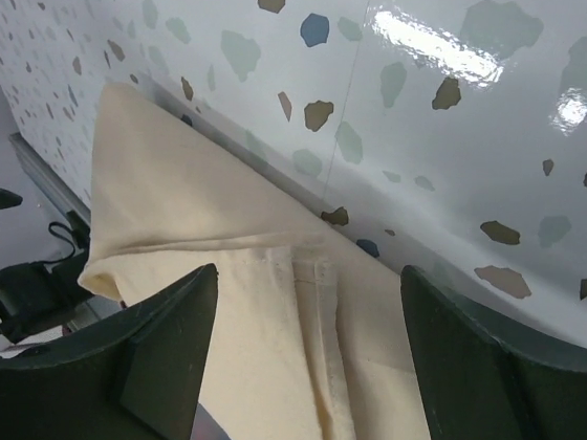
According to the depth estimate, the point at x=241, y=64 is 20.2 cm from the camera.
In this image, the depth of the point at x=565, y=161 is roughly 11.7 cm.
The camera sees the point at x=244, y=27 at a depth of 18.8 cm.
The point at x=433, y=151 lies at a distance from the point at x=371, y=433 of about 11.4 cm.
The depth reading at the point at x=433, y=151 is 14.7 cm.
